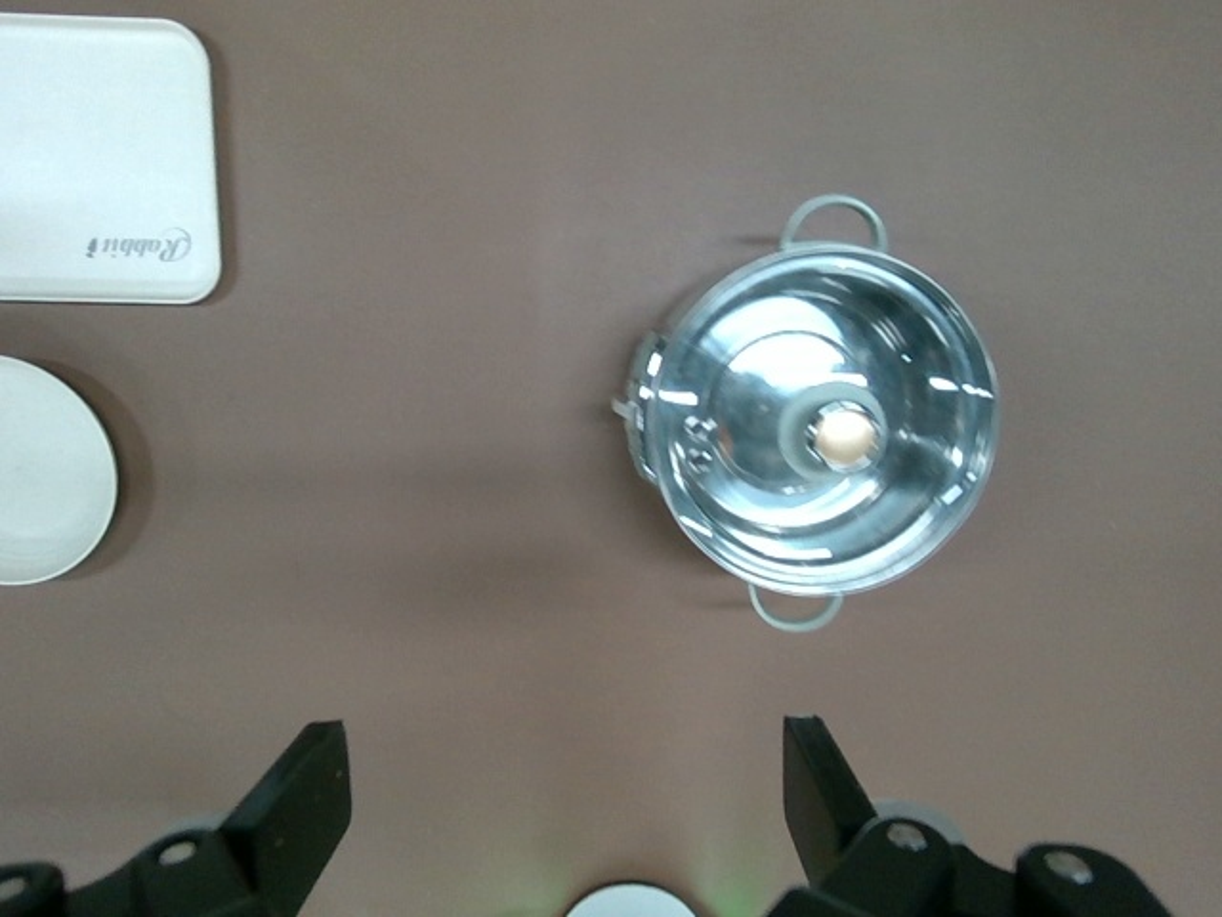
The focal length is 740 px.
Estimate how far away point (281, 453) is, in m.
0.646
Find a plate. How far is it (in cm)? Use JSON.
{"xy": [58, 457], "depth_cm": 63.7}
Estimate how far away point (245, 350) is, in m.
0.630
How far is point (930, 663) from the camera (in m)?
0.680
